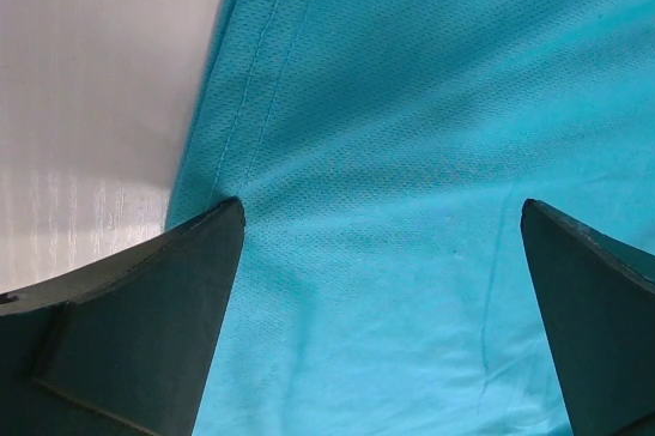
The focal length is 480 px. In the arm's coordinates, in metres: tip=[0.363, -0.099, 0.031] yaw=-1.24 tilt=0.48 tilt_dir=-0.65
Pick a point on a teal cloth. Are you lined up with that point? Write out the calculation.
Teal cloth: at (453, 41)
Spot straight below the gripper: (360, 186)
Error right in the image ≈ 0.030 m
Error up in the image ≈ 0.047 m
Image right, in the arm's axes = (cos(yaw), sin(yaw)) = (cos(-1.24), sin(-1.24)) = (0.325, -0.946)
Image up, in the arm's axes = (-sin(yaw), cos(yaw)) = (0.946, 0.325)
Move = error right × image right + error up × image up = 0.030 × (0.325, -0.946) + 0.047 × (0.946, 0.325) = (0.054, -0.013) m
Target = tip + move = (0.363, -0.099) + (0.054, -0.013) = (0.417, -0.112) m
Distance to move = √(0.054² + (-0.013)²) = 0.056 m
Lined up (within 0.02 m)? 0.056 ≥ 0.02, so no
